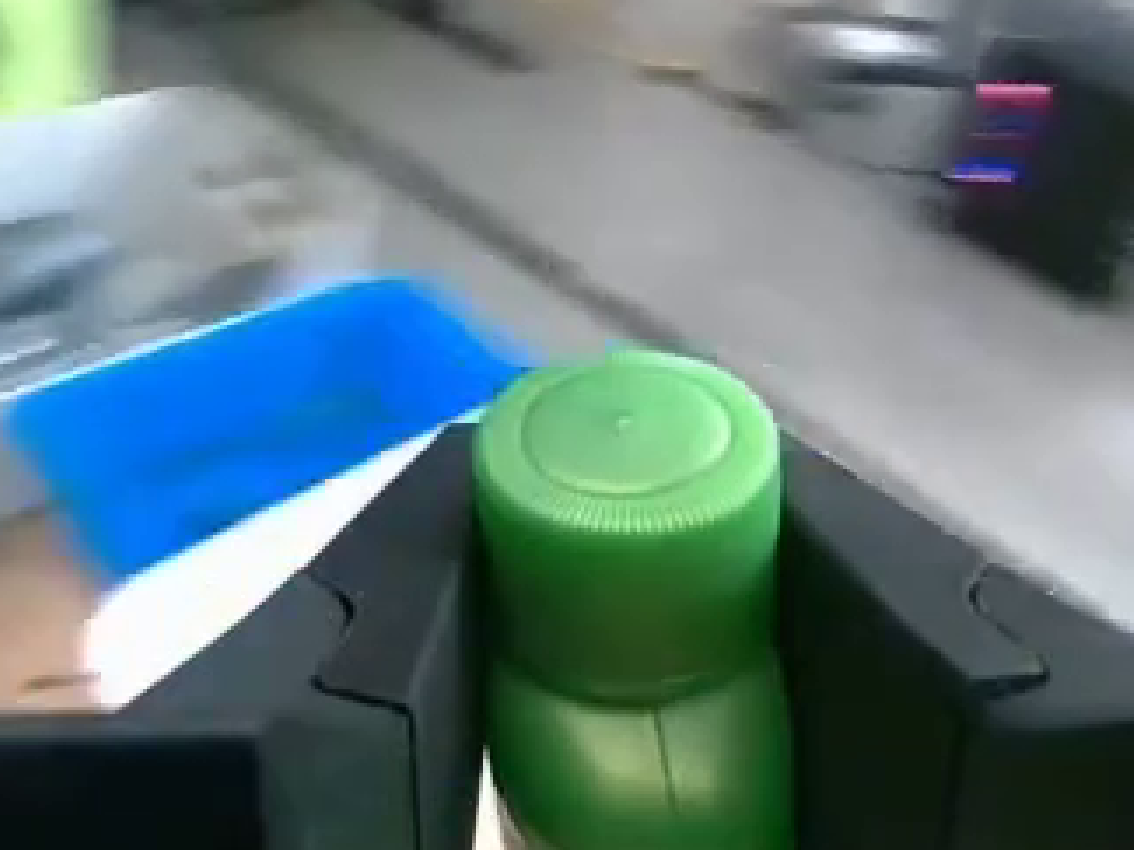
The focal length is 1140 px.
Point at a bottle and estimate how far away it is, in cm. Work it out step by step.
Position in the image: (628, 442)
Opposite edges: (496, 633), (772, 623)
Size in pixels = sqrt((772 - 496)^2 + (633 - 623)^2) = 276 px
True size: about 2.0 cm
Depth = focal length * true size / size in pixels = 1140 * 2.0 / 276 = 8.3 cm
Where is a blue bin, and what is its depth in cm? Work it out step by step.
Position in the image: (201, 428)
Opposite edges: (54, 496), (444, 308)
Size in pixels = sqrt((444 - 54)^2 + (496 - 308)^2) = 433 px
True size: about 15.2 cm
Depth = focal length * true size / size in pixels = 1140 * 15.2 / 433 = 40.0 cm
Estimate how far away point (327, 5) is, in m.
3.370
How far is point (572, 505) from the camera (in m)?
0.077
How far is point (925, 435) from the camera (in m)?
2.029
